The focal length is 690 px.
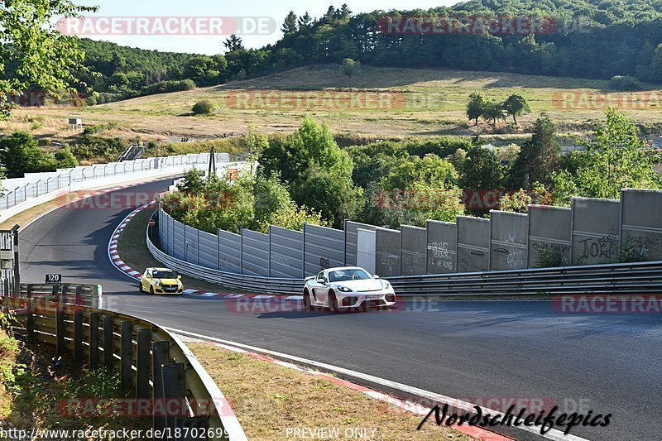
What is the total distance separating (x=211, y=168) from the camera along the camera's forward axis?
222 feet

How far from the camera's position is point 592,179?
3516 centimetres

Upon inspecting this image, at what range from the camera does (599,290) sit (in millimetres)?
17375

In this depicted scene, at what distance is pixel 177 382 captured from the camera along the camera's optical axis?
7652 millimetres

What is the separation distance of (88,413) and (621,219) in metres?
14.0

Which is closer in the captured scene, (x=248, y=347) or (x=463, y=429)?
(x=463, y=429)

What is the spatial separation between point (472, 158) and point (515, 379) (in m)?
55.0

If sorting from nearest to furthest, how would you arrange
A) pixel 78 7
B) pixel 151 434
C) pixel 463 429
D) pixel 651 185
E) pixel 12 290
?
pixel 463 429
pixel 151 434
pixel 78 7
pixel 12 290
pixel 651 185

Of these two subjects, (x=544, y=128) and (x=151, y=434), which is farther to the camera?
(x=544, y=128)

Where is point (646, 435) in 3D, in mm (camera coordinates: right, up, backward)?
(3256, -2219, -7066)

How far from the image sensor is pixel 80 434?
969 centimetres

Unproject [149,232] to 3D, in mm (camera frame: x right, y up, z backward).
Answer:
(-13487, -860, -50875)

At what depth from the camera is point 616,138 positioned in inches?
1395

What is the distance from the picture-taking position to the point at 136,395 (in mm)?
9766

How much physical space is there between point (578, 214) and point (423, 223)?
17021mm

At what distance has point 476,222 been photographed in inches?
885

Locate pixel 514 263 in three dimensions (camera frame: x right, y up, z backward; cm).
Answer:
(566, -133, -2114)

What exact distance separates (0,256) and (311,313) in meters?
9.31

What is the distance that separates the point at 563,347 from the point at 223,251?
28.2 metres

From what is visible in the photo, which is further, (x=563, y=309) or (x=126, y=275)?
(x=126, y=275)

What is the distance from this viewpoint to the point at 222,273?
35938 mm

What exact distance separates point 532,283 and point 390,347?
8.02 m

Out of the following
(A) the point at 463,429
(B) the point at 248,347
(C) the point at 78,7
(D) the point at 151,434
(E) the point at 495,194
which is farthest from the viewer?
(E) the point at 495,194
